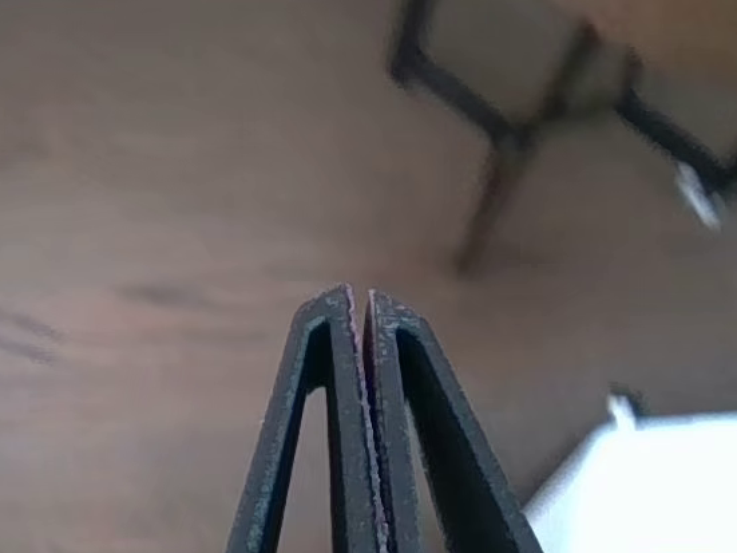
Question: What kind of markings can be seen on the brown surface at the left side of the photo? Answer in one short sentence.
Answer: It has a few darker, blurry streaks.

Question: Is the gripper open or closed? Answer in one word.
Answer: Closed

Question: Is the surface at (121,95) less than 60 cm from the camera?
Answer: No.

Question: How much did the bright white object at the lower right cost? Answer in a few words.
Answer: Can't tell from the photo.

Question: I'd like the distance from the camera to the wood floor at (72,415).
Answer: 82.1 cm.

